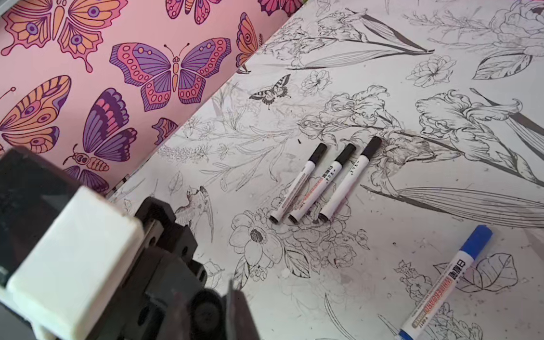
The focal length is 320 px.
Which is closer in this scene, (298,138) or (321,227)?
(321,227)

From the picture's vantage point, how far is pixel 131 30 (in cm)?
60.3

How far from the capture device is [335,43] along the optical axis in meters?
0.65

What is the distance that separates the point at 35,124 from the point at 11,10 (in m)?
0.20

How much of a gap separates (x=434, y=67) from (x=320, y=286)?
35.2 cm

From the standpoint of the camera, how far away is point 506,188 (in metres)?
0.42

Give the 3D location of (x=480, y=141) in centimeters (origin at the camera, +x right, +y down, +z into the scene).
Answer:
(24.4, -3.7, 45.4)

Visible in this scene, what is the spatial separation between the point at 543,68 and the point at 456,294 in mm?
300

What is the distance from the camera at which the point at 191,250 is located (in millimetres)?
193

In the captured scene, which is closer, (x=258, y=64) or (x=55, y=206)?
(x=55, y=206)

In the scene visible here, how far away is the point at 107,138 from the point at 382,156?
0.55 m

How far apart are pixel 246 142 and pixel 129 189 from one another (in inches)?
10.48

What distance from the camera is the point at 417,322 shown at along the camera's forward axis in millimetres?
365

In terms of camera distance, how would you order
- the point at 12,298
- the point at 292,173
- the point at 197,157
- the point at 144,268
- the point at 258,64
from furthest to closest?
the point at 258,64
the point at 197,157
the point at 292,173
the point at 144,268
the point at 12,298

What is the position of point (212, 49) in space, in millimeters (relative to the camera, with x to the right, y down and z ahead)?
(-144, -271, 742)

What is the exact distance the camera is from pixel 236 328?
0.08 metres

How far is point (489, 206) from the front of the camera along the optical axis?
0.41 m

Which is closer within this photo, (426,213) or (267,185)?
(426,213)

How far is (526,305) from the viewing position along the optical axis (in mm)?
361

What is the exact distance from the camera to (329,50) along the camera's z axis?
64.9 centimetres

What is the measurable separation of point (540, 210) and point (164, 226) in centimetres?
38.9

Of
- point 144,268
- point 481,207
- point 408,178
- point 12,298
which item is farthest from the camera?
point 408,178

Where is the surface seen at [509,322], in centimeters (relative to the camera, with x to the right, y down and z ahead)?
(20.2, 12.2, 35.7)
